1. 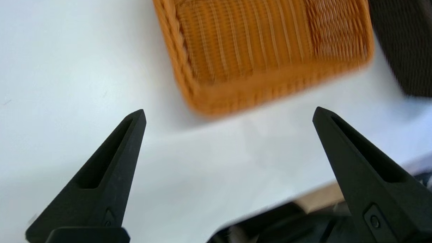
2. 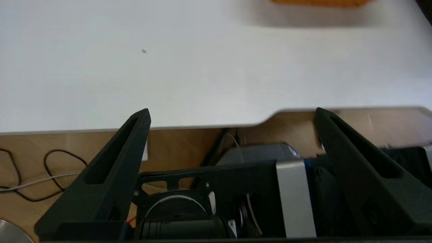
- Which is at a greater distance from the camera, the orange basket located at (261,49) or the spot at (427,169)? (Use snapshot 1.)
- The spot at (427,169)
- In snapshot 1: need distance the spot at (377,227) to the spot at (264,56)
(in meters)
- 0.318 metres
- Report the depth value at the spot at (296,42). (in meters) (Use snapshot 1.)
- 0.377 metres
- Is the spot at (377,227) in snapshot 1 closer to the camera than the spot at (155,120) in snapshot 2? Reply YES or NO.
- YES
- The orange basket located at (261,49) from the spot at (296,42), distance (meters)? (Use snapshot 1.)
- 0.065 metres
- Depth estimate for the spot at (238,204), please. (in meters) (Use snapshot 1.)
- 0.357 metres
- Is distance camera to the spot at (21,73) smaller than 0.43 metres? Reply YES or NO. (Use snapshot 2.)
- YES
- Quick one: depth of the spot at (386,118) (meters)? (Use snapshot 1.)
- 0.464 metres
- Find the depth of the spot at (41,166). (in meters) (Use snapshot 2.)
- 0.909 metres
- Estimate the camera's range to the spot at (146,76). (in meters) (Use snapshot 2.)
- 0.333 metres
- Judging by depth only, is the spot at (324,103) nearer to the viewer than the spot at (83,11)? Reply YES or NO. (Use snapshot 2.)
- NO
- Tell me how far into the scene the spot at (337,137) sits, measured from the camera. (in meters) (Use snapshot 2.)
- 0.101 metres
